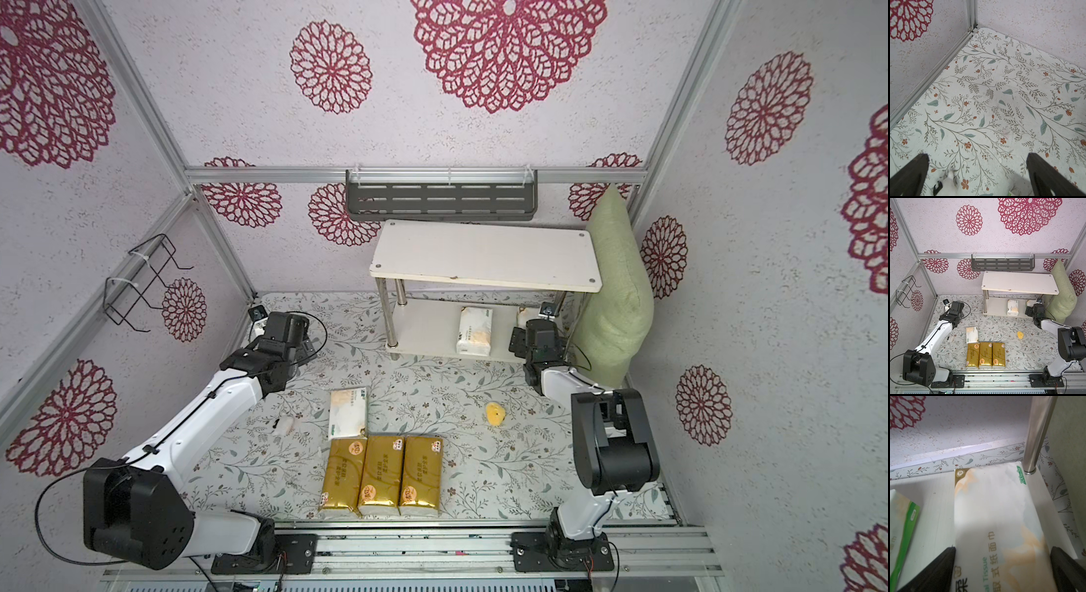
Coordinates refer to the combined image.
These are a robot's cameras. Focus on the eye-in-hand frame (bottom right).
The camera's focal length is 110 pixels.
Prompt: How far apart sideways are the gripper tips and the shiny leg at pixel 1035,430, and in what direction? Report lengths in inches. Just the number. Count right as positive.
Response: 1.7

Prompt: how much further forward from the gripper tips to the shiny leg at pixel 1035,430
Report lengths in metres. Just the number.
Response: 0.105

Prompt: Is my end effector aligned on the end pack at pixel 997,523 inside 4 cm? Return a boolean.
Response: true

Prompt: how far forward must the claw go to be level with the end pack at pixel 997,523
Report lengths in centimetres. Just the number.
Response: 1.6

